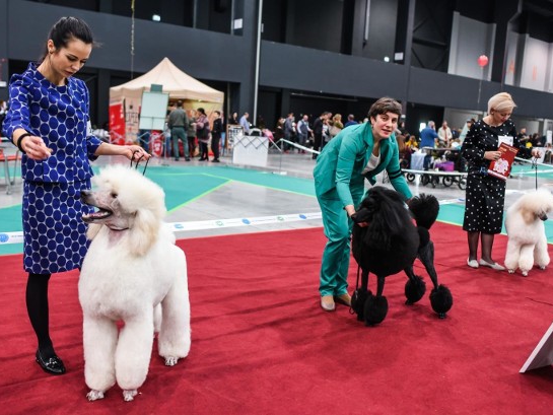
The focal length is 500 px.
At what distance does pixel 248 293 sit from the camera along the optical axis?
379 centimetres

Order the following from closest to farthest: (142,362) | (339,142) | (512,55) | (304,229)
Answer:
(142,362) < (339,142) < (304,229) < (512,55)

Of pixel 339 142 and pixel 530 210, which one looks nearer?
pixel 339 142

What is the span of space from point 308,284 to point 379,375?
5.00ft

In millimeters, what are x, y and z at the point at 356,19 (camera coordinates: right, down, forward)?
(3760, -8809, 23715)

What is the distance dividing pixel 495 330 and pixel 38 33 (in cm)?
1569

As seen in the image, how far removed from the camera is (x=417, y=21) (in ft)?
89.2

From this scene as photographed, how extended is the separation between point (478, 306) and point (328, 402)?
1.97 m

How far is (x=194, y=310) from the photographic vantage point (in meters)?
3.38

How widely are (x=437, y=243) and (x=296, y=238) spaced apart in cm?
165

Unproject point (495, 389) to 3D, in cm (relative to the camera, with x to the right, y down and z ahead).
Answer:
(111, 92, 256)

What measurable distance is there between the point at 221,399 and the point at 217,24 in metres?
20.9

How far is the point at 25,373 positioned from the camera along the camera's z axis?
95.3 inches

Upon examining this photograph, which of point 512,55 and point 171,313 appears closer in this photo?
point 171,313

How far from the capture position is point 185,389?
237 cm

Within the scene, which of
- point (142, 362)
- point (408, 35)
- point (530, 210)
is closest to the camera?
point (142, 362)

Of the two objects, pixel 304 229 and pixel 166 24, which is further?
pixel 166 24

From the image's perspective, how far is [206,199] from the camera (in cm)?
808

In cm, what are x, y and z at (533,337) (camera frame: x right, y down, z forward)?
(166, 84, 328)

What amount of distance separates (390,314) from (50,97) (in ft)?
8.44

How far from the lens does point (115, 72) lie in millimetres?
18911

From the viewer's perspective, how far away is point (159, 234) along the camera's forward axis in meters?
2.23

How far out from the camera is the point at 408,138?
14.6m
